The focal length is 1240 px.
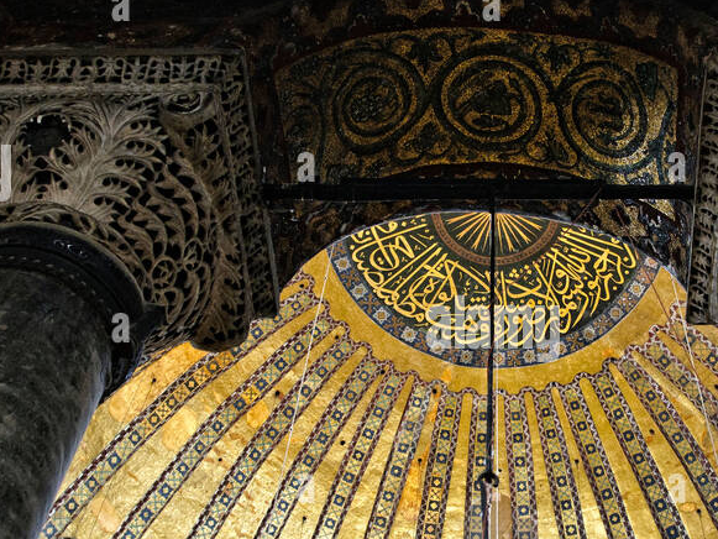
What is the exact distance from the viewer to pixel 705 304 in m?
5.91

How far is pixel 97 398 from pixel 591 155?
3.00 m

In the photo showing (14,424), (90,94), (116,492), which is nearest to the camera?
(14,424)

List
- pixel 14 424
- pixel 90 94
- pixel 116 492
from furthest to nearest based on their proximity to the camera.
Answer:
pixel 116 492, pixel 90 94, pixel 14 424

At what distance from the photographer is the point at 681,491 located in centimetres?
1211

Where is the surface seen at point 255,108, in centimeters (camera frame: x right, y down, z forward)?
(-48, -75, 600)

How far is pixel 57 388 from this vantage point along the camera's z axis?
441 cm

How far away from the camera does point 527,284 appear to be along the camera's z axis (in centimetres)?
1313

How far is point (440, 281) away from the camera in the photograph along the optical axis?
13.2 m

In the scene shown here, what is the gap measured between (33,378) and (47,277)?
0.58m

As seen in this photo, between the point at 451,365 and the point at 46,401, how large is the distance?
9157mm

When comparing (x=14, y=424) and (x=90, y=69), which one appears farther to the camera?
(x=90, y=69)

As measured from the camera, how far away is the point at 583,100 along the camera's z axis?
642cm

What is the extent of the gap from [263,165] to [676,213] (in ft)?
6.77

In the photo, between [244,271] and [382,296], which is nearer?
[244,271]

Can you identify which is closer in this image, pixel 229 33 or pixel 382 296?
pixel 229 33

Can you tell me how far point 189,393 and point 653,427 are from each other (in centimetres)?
466

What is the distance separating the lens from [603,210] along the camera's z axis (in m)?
6.61

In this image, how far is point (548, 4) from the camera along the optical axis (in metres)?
6.28

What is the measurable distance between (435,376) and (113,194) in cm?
825

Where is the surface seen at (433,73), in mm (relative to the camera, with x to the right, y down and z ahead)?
(389, -1004, 6519)

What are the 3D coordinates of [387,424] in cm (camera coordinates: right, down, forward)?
(30, 162, 1296)

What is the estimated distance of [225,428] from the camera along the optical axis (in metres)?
12.4
